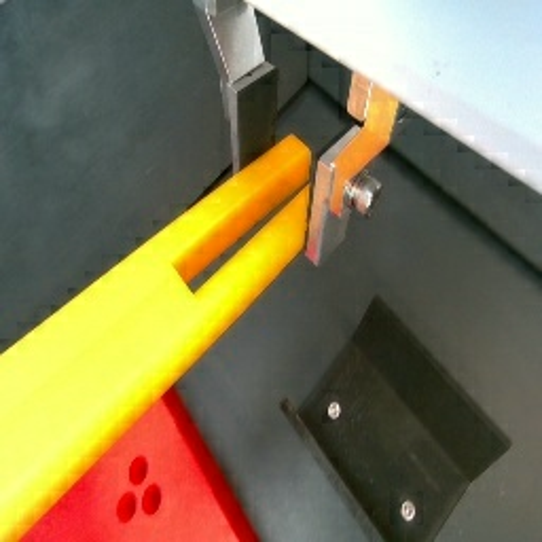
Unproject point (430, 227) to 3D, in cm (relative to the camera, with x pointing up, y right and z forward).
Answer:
(3.4, 16.4, 32.7)

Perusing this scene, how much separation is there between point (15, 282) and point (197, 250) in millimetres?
304

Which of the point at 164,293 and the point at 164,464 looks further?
the point at 164,464

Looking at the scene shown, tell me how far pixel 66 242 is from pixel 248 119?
282mm

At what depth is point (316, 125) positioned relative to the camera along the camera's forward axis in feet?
1.29

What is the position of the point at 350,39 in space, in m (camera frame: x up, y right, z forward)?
(0.040, 0.019, 0.075)

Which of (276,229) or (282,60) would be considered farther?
(282,60)

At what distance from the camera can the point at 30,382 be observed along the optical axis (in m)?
0.09

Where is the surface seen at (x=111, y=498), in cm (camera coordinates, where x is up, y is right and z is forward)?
(-13.0, -11.8, 25.2)

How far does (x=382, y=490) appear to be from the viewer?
0.845 feet

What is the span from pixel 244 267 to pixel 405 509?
0.21 m

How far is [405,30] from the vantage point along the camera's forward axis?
68 millimetres

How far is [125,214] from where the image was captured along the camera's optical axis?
0.36 meters

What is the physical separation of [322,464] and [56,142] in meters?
0.33

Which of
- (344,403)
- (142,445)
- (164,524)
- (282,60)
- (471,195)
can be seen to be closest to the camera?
(164,524)

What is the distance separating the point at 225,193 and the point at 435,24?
90 mm

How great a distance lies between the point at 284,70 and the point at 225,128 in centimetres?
9.0

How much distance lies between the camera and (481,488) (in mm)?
252

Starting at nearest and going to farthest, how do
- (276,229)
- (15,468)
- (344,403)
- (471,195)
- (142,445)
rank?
1. (15,468)
2. (276,229)
3. (142,445)
4. (344,403)
5. (471,195)

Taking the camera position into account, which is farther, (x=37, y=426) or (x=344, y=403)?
(x=344, y=403)

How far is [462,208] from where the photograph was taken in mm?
327

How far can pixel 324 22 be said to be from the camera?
0.08 meters

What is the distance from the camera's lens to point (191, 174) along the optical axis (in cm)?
37.5
